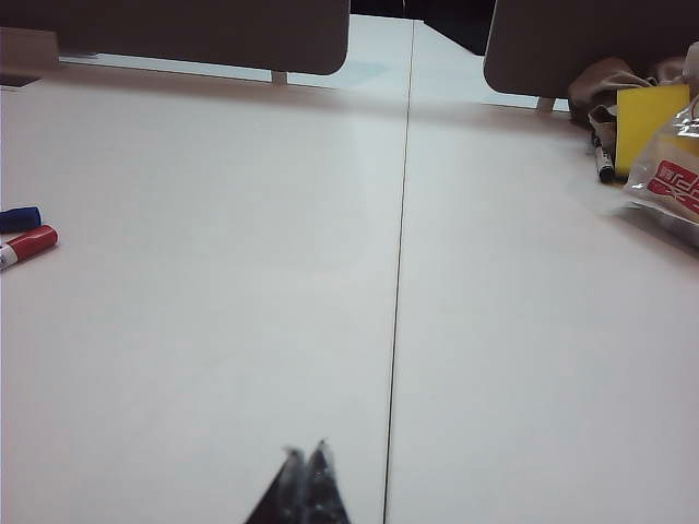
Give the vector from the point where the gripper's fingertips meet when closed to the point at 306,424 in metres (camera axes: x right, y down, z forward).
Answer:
(-0.016, 0.046, 0.157)

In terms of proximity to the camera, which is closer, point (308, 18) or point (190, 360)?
point (190, 360)

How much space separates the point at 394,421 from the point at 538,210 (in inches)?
11.82

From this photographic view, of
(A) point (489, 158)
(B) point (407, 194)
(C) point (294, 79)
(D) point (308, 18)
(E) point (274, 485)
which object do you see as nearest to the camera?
(E) point (274, 485)

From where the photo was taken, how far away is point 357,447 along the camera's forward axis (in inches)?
9.61

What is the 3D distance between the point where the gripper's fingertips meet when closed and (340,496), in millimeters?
143

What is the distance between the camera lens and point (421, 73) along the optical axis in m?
0.898

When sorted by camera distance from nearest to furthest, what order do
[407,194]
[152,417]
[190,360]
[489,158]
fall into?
[152,417] < [190,360] < [407,194] < [489,158]

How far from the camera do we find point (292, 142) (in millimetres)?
575

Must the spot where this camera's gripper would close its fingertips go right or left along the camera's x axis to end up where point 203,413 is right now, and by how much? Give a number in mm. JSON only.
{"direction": "left", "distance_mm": 69}

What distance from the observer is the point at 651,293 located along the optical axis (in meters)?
0.376

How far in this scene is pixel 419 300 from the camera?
346mm

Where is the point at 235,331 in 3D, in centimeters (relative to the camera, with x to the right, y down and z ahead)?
(-7.4, 4.4, 30.6)

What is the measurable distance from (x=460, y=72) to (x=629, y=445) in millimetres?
809

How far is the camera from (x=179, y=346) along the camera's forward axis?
29.2cm

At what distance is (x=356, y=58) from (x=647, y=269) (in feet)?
2.375

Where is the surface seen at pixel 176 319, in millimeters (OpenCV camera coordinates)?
(-112, 37, 311)

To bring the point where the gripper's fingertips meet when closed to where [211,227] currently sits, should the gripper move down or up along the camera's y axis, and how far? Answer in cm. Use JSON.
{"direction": "up", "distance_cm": 6.4}

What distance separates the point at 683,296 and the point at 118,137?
1.838ft

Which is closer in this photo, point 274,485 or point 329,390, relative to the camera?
point 274,485

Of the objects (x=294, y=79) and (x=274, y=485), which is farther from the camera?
(x=294, y=79)

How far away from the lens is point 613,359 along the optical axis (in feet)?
1.020

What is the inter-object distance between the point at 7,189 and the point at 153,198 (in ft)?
0.411

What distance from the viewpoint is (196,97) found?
0.686 metres

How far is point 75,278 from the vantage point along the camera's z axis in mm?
337

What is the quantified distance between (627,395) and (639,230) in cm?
22.7

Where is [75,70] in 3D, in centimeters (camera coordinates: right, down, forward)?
(-42.0, -28.5, 74.8)
